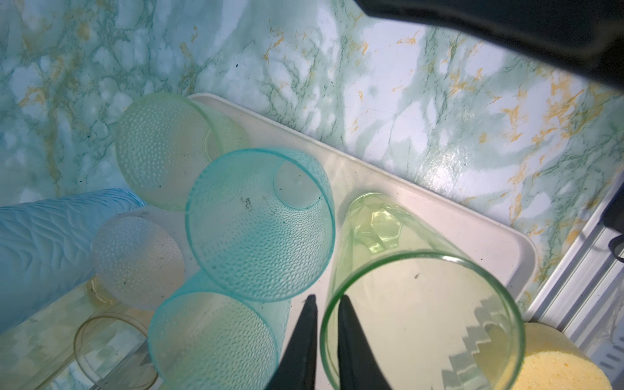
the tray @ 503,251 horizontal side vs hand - right
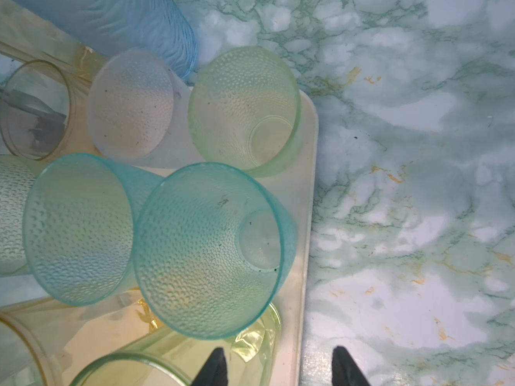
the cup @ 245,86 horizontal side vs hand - left
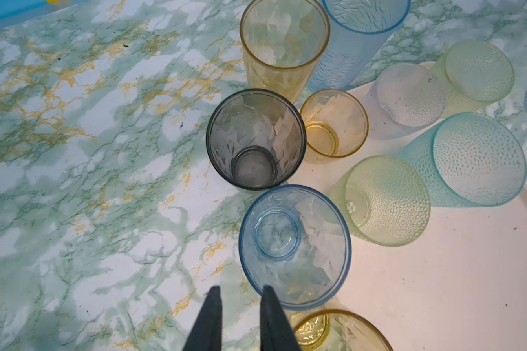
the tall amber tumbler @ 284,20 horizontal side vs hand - right
